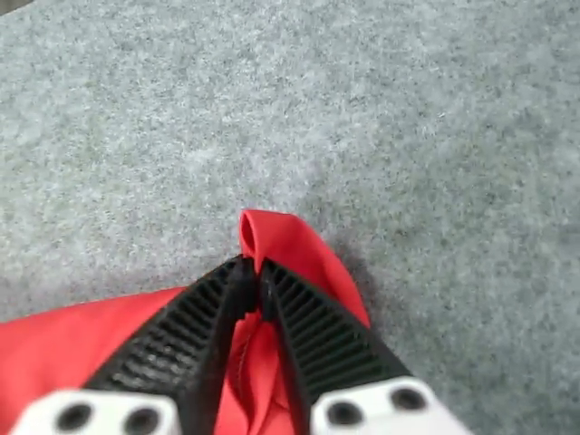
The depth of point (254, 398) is 138 mm.
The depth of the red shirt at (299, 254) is 138 mm.
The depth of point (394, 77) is 158 mm.
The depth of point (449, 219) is 146 mm.
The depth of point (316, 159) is 161 mm.
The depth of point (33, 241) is 187 mm.
